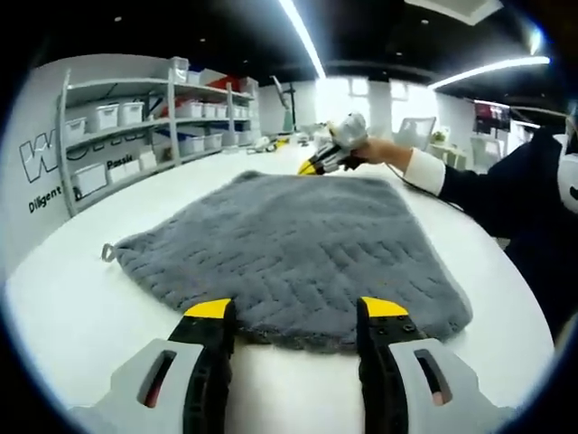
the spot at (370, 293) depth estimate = 117 millimeters
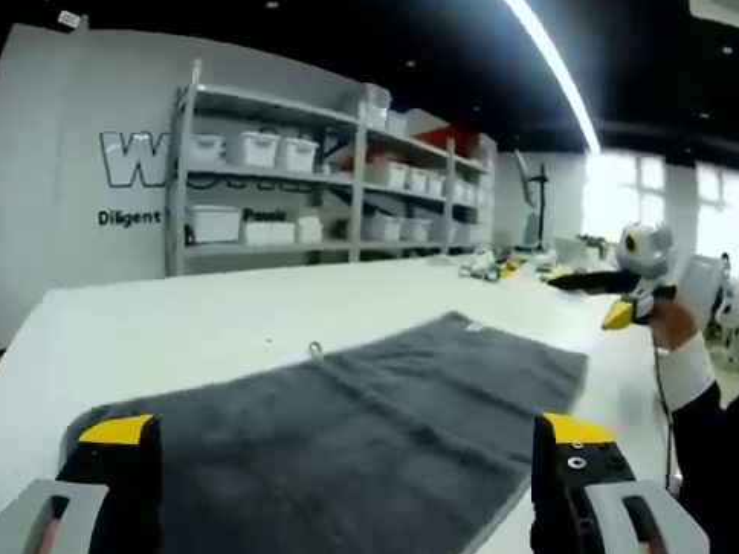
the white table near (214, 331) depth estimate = 523 millimeters
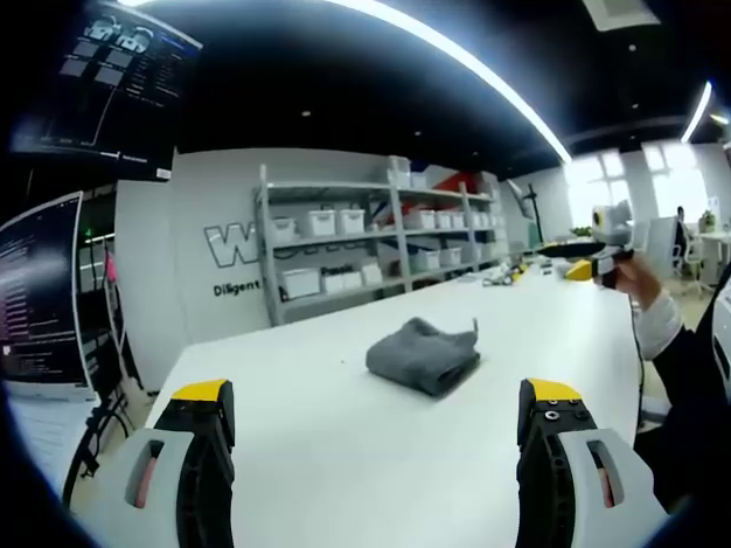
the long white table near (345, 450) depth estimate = 257 millimeters
